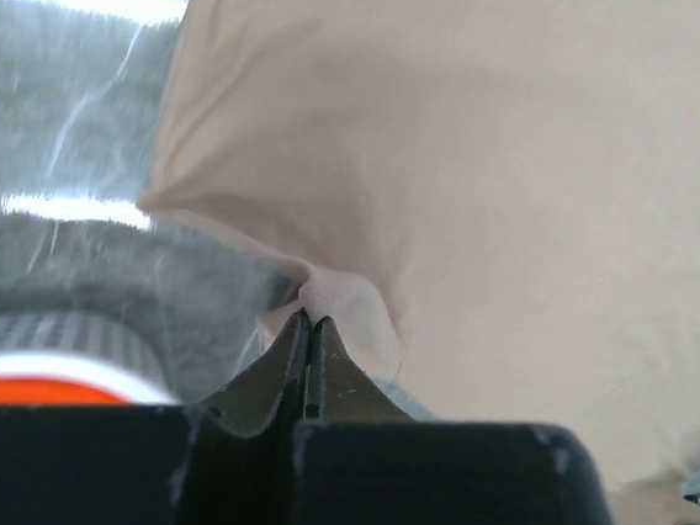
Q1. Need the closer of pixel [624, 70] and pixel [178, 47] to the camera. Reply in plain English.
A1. I'd say pixel [178, 47].

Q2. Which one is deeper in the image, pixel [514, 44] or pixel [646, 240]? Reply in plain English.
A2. I think pixel [646, 240].

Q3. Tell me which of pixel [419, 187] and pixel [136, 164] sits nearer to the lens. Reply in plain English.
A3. Pixel [136, 164] is closest.

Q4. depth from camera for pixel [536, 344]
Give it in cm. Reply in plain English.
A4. About 38.4 centimetres.

